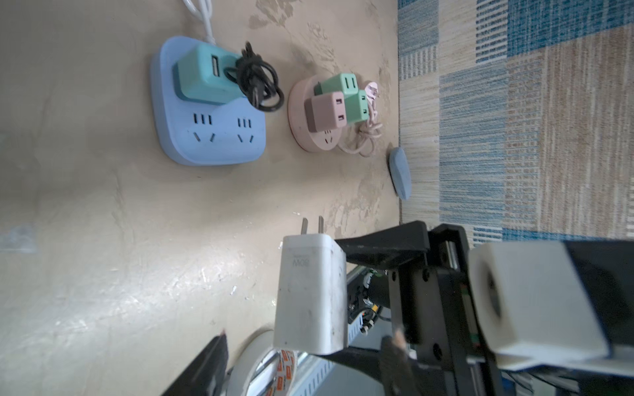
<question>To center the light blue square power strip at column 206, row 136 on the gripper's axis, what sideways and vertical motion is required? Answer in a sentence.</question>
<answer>The gripper should go 0.089 metres to the left and 0.040 metres up.</answer>
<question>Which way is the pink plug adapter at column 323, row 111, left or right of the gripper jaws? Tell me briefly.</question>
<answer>Should be right.</answer>
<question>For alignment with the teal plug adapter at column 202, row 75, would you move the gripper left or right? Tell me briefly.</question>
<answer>I'd say left.</answer>
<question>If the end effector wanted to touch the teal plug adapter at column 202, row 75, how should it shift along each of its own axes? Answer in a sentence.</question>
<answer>Move the gripper 0.074 metres to the left, 0.086 metres up and 0.113 metres forward.</answer>
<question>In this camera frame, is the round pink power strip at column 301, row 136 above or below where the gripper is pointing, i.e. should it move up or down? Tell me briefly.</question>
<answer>Move up in the image.</answer>
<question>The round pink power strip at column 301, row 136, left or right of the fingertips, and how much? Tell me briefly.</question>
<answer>Best guess: 0.006 metres to the left.</answer>
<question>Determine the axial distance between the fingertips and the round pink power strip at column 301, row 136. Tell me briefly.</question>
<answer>Around 0.254 metres forward.</answer>
